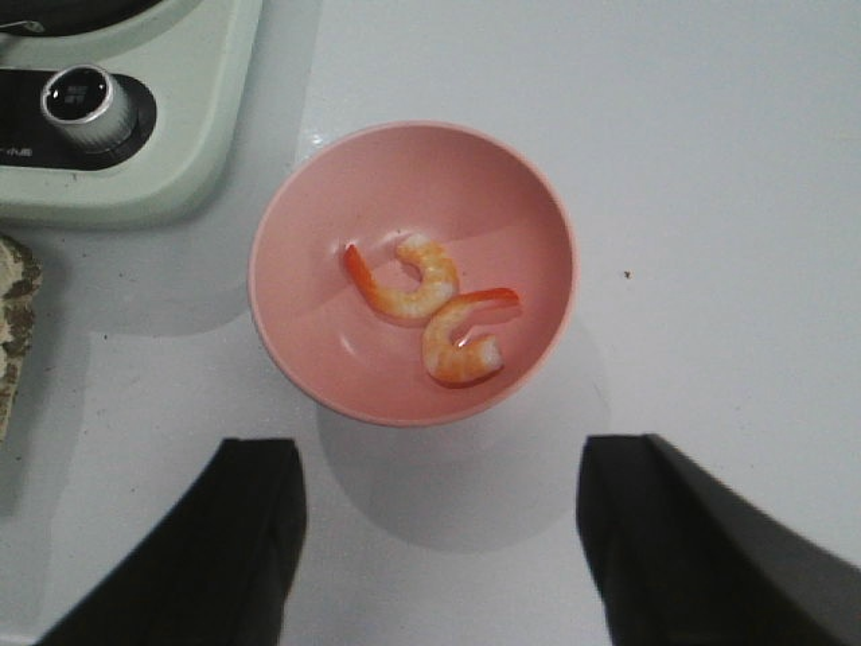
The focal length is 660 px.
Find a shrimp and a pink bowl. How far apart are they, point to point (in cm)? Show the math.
Shrimp: at (467, 362), depth ≈ 29.2 cm
Pink bowl: at (390, 182), depth ≈ 30.9 cm
Offset in the image plane ≈ 9.0 cm
Depth offset = 30.9 - 29.2 = 1.7 cm
Straight-line distance = √(offset in the image plane² + depth offset²) = √(9.0² + 1.7²) = 9.2 cm
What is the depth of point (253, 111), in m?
0.370
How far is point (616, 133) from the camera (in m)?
0.353
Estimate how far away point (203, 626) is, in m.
0.072
